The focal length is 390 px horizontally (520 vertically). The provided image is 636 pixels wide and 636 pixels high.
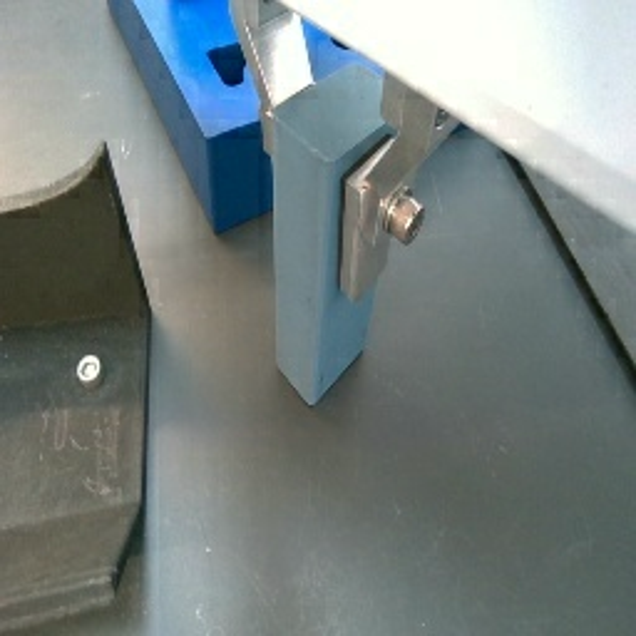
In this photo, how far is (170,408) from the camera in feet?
0.577

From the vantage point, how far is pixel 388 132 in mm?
120

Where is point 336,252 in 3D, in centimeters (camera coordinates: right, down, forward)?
(0.9, -1.7, 13.4)

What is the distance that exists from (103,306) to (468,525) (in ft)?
0.594

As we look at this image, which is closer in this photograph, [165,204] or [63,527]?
[63,527]

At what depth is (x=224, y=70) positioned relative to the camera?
23.9 centimetres

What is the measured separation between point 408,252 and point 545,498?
0.120 meters

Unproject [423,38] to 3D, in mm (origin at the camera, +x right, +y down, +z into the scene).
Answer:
(20, -38, 69)

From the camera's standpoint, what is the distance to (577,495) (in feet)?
0.583

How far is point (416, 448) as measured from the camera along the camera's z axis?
18.0 cm

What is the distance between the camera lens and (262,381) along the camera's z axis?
0.614 ft

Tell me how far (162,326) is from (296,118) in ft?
0.379

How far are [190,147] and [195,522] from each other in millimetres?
149

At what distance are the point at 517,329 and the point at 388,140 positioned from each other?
142mm

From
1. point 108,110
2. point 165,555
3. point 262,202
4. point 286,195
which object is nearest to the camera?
point 286,195

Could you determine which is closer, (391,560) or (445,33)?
(445,33)

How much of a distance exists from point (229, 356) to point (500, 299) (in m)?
0.157

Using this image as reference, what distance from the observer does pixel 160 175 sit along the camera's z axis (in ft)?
0.799

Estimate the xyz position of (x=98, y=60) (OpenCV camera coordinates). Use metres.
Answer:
(-0.162, -0.147, 0.292)

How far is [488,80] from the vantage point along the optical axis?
0.211 feet

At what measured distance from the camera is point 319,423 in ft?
0.592

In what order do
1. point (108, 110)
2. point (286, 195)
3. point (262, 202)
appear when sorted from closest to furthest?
point (286, 195) < point (262, 202) < point (108, 110)

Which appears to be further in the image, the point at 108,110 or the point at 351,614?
the point at 108,110
